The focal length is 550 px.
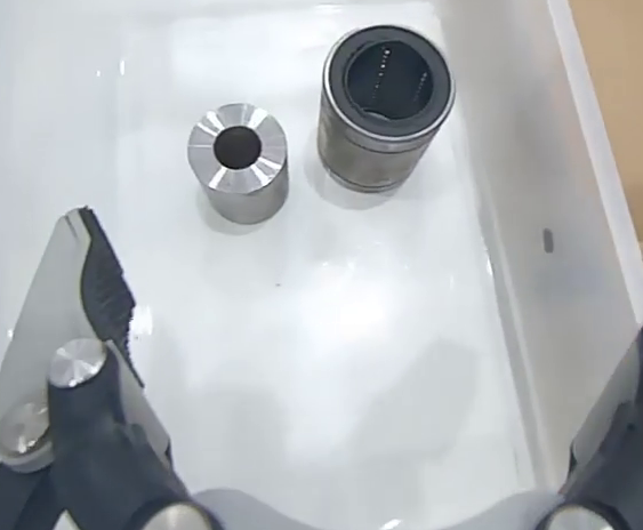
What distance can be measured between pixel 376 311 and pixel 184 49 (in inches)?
6.27

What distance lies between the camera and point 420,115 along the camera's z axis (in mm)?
195

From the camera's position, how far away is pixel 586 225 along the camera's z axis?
0.578 feet

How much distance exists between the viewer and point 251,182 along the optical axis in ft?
0.695

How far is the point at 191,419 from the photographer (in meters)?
0.246

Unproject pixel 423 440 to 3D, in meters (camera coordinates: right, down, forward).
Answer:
(0.043, 0.075, 0.247)

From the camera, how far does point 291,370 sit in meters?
0.250

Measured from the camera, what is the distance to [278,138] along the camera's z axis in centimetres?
21.4

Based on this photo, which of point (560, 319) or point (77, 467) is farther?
point (560, 319)

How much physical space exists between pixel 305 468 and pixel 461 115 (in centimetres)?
17.8

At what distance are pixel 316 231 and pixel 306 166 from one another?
0.106 ft

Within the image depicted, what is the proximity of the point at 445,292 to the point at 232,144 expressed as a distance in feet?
0.384

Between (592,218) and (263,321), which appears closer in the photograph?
(592,218)

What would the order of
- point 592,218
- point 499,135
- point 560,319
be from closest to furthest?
point 592,218
point 560,319
point 499,135

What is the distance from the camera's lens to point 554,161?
0.190 metres

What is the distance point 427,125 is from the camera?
194 millimetres

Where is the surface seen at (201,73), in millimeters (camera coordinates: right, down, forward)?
(-61, -94, 269)

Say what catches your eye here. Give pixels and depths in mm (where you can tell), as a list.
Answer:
- adjacent bearing (382, 107)
- steel bushing (236, 161): 224 mm
